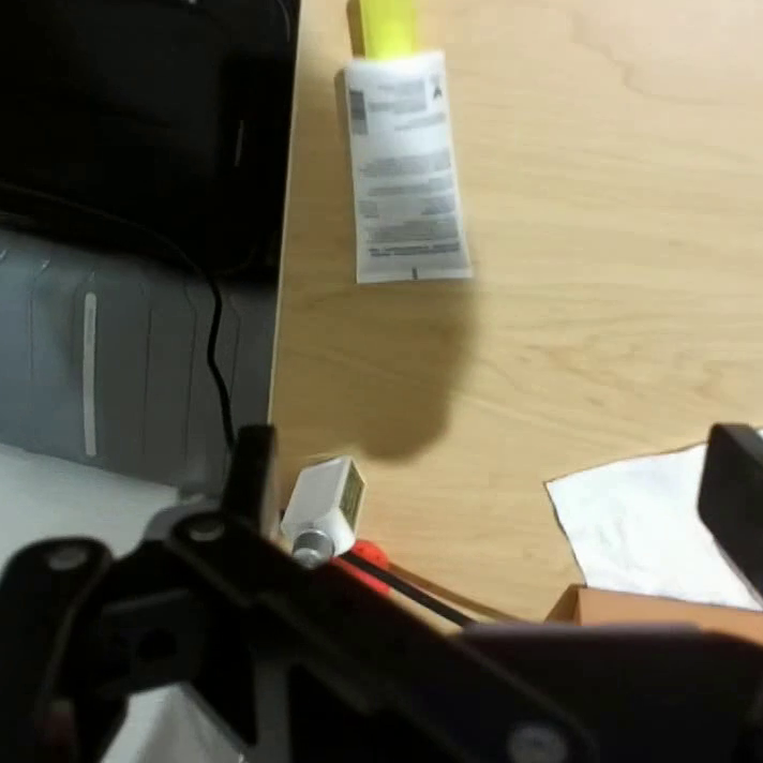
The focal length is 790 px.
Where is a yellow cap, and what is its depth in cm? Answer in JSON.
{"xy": [383, 48], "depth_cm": 30.4}
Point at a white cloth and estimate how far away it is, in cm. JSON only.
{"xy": [640, 539], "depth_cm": 41.1}
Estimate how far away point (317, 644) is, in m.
0.085
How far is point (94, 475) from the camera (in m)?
1.197
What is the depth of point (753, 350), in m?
0.360
